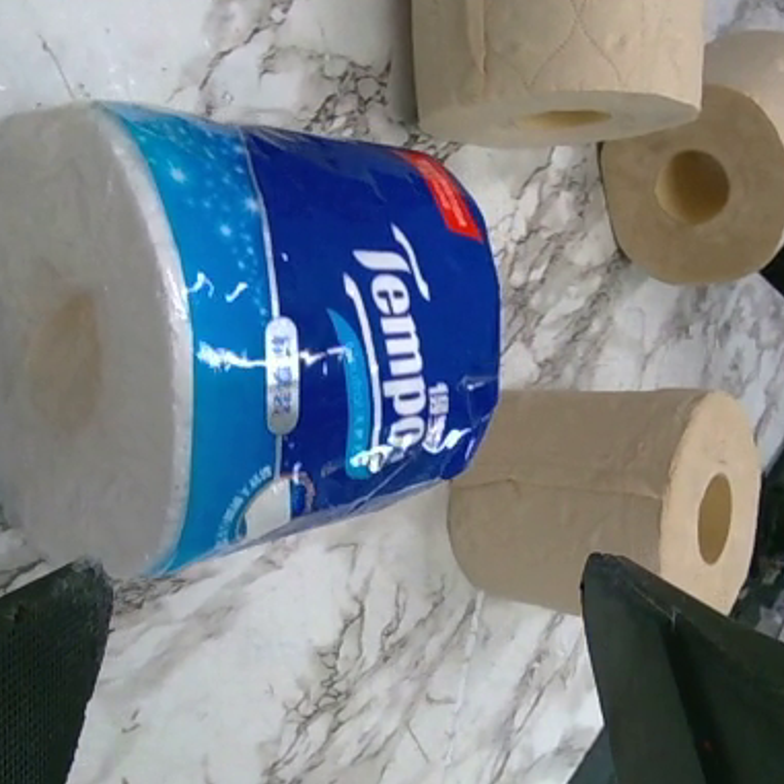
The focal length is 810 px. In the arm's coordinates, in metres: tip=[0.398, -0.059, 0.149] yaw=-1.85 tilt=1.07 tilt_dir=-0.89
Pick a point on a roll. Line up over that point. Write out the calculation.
Roll: at (710, 194)
Going straight down, the gripper lands at: (222, 550)
Error right in the picture: about 0.355 m
Error up in the picture: about 0.149 m
Picture right, in the arm's axes = (cos(yaw), sin(yaw)) = (cos(-1.85), sin(-1.85)) = (-0.276, -0.961)
Picture up, in the arm's axes = (-sin(yaw), cos(yaw)) = (0.961, -0.276)
Move = error right * picture right + error up * picture up = 0.355 * (-0.276, -0.961) + 0.149 * (0.961, -0.276) = (0.045, -0.382) m
Target = tip + move = (0.398, -0.059) + (0.045, -0.382) = (0.443, -0.441) m
Distance to move = sqrt(0.045^2 + (-0.382)^2) = 0.385 m
Lined up before moving (within 0.02 m)? 0.385 >= 0.02, so no
